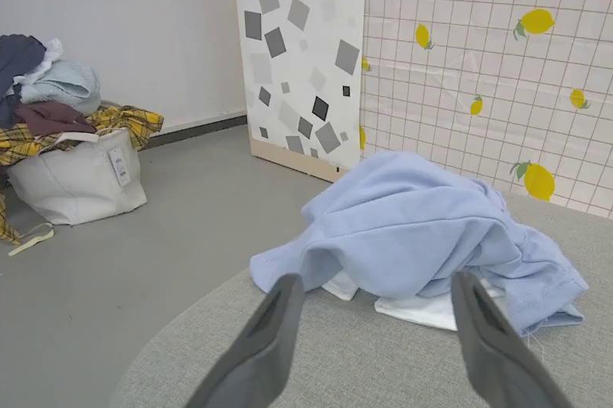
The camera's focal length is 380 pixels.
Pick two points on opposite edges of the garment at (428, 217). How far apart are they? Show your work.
Actual size: about 10.8 cm
Edges: (415, 298), (437, 165)
Size in the image = sqrt((437 - 415)^2 + (298 - 165)^2) = 135 px
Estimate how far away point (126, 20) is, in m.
1.347
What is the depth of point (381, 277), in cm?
28.0
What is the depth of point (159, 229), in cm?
110.3
